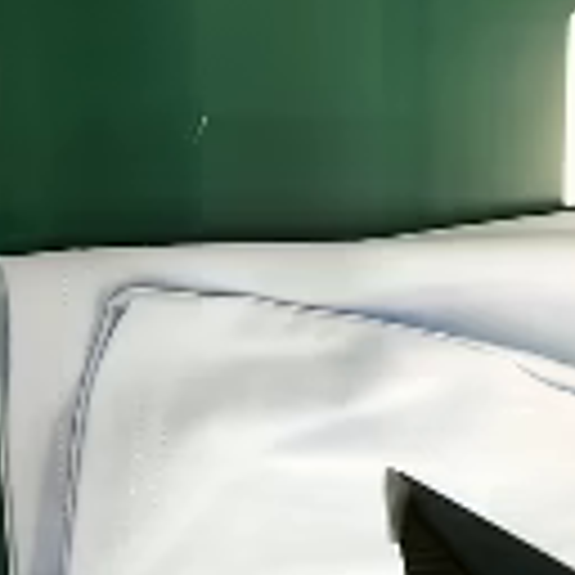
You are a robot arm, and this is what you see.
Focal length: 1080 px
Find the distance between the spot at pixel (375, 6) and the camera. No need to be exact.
12 in

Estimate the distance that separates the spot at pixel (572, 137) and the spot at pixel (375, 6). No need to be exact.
3 in

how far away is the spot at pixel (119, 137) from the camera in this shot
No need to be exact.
11 in

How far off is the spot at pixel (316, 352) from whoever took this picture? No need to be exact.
11 in

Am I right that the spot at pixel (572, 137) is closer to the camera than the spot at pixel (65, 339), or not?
no

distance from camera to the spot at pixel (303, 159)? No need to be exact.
12 in

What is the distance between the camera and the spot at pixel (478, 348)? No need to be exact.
12 in

